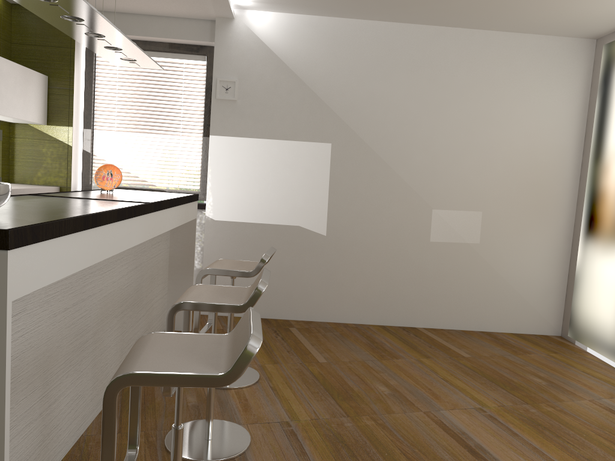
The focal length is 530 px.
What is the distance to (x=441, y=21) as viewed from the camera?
4.62m

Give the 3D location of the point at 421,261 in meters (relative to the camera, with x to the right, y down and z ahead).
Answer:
(1.06, 0.29, 4.95)

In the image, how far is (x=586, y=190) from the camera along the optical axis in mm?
4771

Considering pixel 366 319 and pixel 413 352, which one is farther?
pixel 366 319

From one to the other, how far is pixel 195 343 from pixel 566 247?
425cm

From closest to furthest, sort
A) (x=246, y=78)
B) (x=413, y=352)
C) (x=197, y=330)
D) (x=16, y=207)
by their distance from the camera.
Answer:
1. (x=16, y=207)
2. (x=197, y=330)
3. (x=413, y=352)
4. (x=246, y=78)

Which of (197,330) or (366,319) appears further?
(366,319)

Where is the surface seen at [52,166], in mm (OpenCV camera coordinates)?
(-2322, -583, 4851)

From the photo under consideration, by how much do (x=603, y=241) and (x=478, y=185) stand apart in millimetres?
1124

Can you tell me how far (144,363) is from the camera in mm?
1583

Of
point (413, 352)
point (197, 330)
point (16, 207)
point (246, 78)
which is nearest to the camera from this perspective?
point (16, 207)

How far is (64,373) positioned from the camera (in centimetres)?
234

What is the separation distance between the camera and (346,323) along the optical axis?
499cm

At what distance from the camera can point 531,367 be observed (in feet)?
13.5

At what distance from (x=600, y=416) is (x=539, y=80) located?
2967 mm

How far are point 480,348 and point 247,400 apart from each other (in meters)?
2.26

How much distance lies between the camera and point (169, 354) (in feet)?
5.49

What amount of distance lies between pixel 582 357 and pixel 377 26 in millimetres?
3335

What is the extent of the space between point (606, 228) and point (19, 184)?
200 inches

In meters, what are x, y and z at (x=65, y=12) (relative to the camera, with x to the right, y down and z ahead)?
(-1.08, -0.98, 2.38)

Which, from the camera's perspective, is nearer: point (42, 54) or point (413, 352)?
point (413, 352)

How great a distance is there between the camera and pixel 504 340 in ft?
15.7

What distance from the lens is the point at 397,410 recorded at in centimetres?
314
